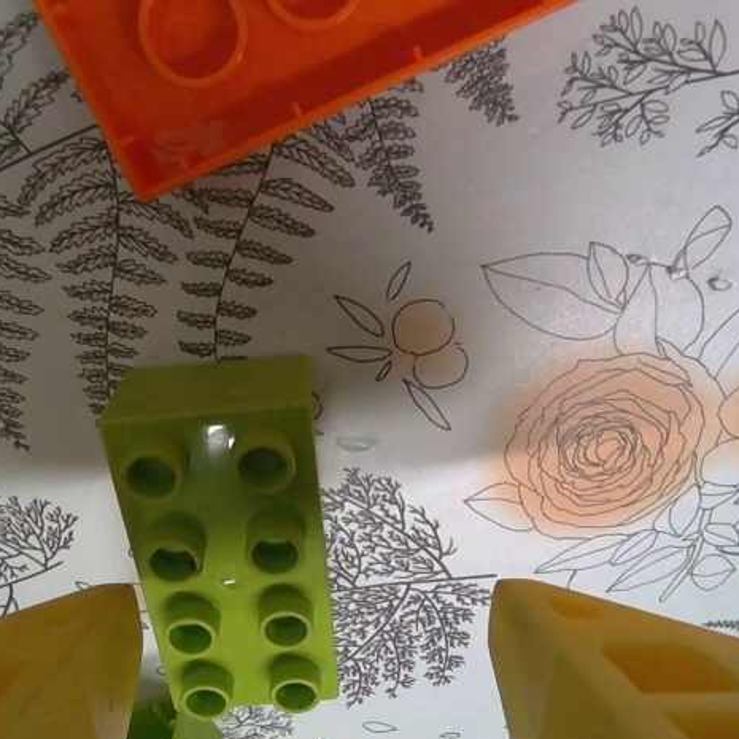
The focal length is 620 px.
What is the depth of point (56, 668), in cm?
6.6
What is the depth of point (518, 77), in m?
0.09
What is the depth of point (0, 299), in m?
0.10
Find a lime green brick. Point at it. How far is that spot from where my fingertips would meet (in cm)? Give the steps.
Where the fingertips would meet: at (316, 608), depth ≈ 9.4 cm
Lime green brick: at (208, 441), depth ≈ 9.1 cm
Ahead = object depth - fingertip depth = 9.1 - 9.4 = -0.3 cm
Right of the fingertips ≈ -1.6 cm
Down from the fingertips ≈ -2.6 cm
Straight-line distance = √(ahead² + right² + down²) = √((-0.3)² + (-1.6)² + (-2.6)²) = 3.1 cm
